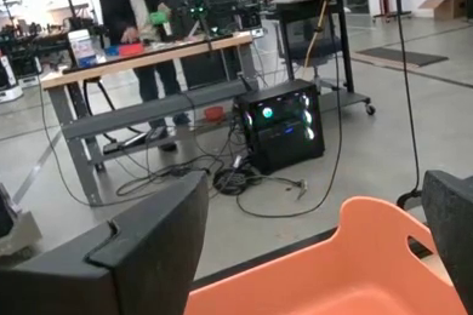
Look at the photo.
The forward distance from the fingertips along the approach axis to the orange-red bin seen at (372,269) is 6 inches.
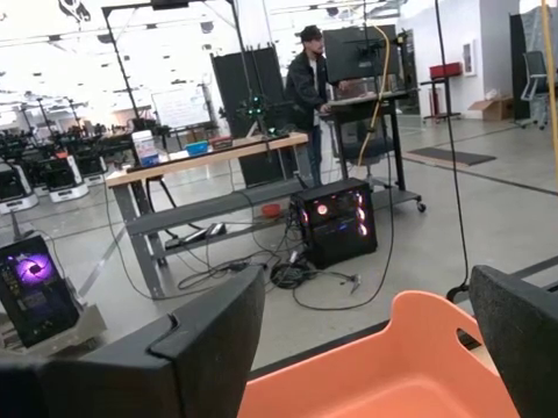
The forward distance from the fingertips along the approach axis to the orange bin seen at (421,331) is 6 inches.
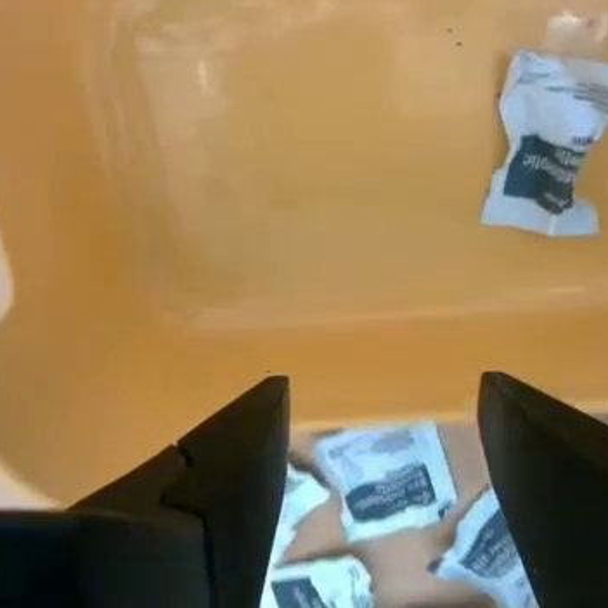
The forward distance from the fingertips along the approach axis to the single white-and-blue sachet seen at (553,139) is 3 inches.
